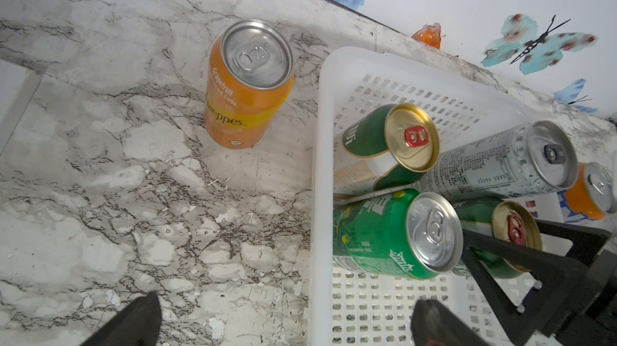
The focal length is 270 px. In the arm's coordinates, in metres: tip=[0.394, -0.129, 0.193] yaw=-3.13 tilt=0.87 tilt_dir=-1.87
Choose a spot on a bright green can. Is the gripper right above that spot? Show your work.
Bright green can: pixel (397, 231)
Where the gripper would land: (220, 280)
Gap right in the picture: about 0.106 m
Gap up in the picture: about 0.033 m
Picture right, in the arm's axes = (cos(yaw), sin(yaw)) = (cos(-3.13), sin(-3.13)) = (-1.000, -0.012)
Picture up, in the arm's axes = (-sin(yaw), cos(yaw)) = (0.012, -1.000)
Move = gap right * picture right + gap up * picture up = 0.106 * (-1.000, -0.012) + 0.033 * (0.012, -1.000) = (-0.106, -0.034) m
New position = tip + move = (0.394, -0.129) + (-0.106, -0.034) = (0.288, -0.163) m
Distance to move = sqrt((-0.106)^2 + (-0.034)^2) = 0.111 m
Lined up (within 0.02 m)? 0.111 >= 0.02, so no
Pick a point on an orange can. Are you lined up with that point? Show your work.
Orange can: pixel (250, 62)
Where the gripper would land: (220, 280)
Gap right in the picture: about -0.004 m
Gap up in the picture: about 0.139 m
Picture right, in the arm's axes = (cos(yaw), sin(yaw)) = (cos(-3.13), sin(-3.13)) = (-1.000, -0.012)
Picture up, in the arm's axes = (-sin(yaw), cos(yaw)) = (0.012, -1.000)
Move = gap right * picture right + gap up * picture up = -0.004 * (-1.000, -0.012) + 0.139 * (0.012, -1.000) = (0.006, -0.139) m
New position = tip + move = (0.394, -0.129) + (0.006, -0.139) = (0.400, -0.268) m
Distance to move = sqrt(0.006^2 + (-0.139)^2) = 0.139 m
Lined up (within 0.02 m)? 0.139 >= 0.02, so no
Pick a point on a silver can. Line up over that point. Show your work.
Silver can: pixel (519, 162)
Where the gripper would land: (220, 280)
Gap right in the picture: about 0.208 m
Gap up in the picture: about 0.084 m
Picture right, in the arm's axes = (cos(yaw), sin(yaw)) = (cos(-3.13), sin(-3.13)) = (-1.000, -0.012)
Picture up, in the arm's axes = (-sin(yaw), cos(yaw)) = (0.012, -1.000)
Move = gap right * picture right + gap up * picture up = 0.208 * (-1.000, -0.012) + 0.084 * (0.012, -1.000) = (-0.207, -0.086) m
New position = tip + move = (0.394, -0.129) + (-0.207, -0.086) = (0.187, -0.215) m
Distance to move = sqrt((-0.207)^2 + (-0.086)^2) = 0.224 m
Already lined up (within 0.02 m)? 0.224 >= 0.02, so no
